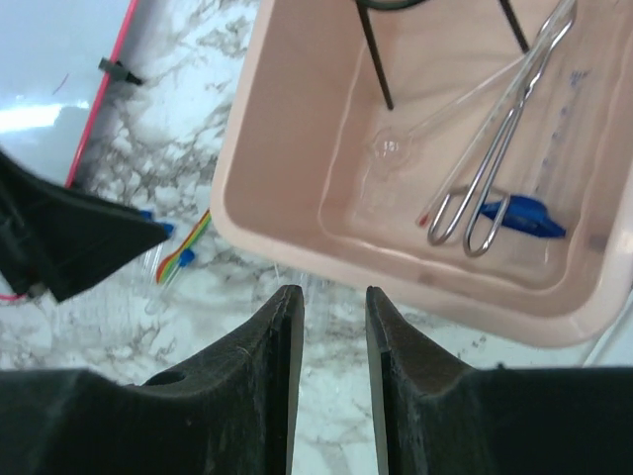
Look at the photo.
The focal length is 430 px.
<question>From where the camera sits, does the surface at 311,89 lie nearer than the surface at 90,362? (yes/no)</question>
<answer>yes</answer>
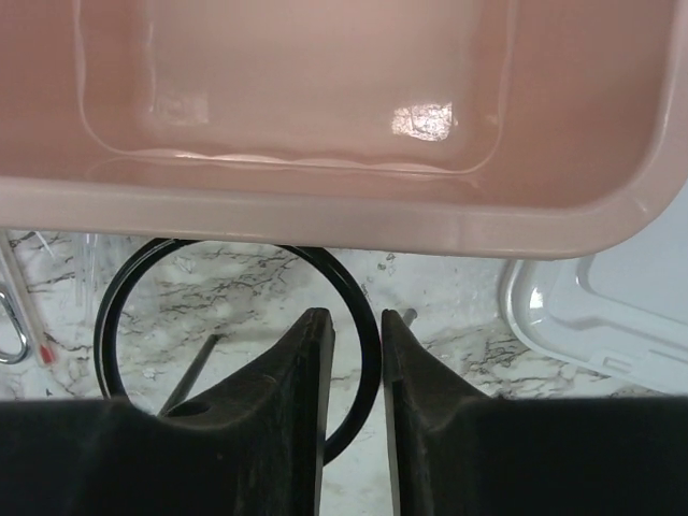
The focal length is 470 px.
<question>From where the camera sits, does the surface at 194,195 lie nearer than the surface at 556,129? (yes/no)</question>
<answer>yes</answer>
